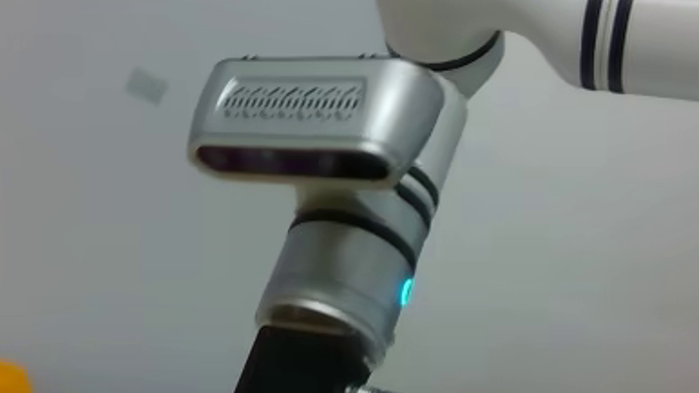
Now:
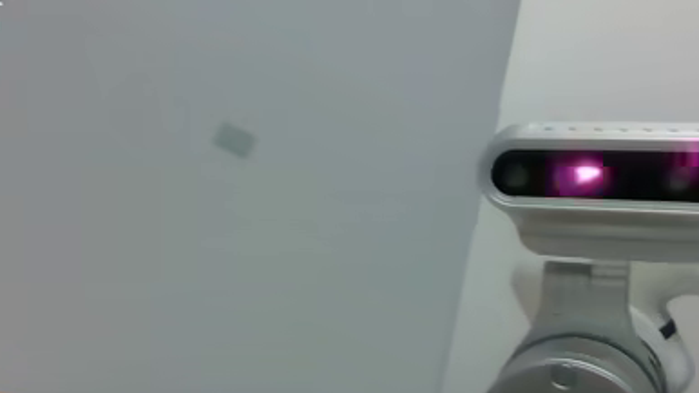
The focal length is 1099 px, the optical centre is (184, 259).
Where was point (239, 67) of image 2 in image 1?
[151, 12]
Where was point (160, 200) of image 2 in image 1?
[73, 144]
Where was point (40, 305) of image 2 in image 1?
out of view
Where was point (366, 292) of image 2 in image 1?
[275, 235]
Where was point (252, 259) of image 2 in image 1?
[165, 203]
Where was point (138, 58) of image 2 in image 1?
[50, 1]
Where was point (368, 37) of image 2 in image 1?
out of view
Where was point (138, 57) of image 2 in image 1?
out of view
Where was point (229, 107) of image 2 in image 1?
[141, 52]
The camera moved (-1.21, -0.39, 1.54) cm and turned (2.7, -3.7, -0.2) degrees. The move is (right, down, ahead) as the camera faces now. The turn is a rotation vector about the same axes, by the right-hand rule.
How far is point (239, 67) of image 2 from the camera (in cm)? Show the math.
Same point in image 1: (151, 12)
Lens distortion: small
Without the rotation = (151, 12) rotated by (-2.7, 3.7, 0.2) degrees = (223, 66)
Disparity in x = 223 - 239 = -16 px
Pixels from centre = 223 - 184 = 39 px
Depth = (focal length * move right - pixels from centre * move ahead) / disparity = (1099 * (-1.21) - 39 * 1.54) / (-16) = (-1329.79 - 60.06) / (-16) = -1389.85 / (-16) = 86.9 cm
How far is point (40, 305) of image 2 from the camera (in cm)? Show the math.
Same point in image 1: out of view, so can't triangulate
Estimated depth: about 88.1 cm
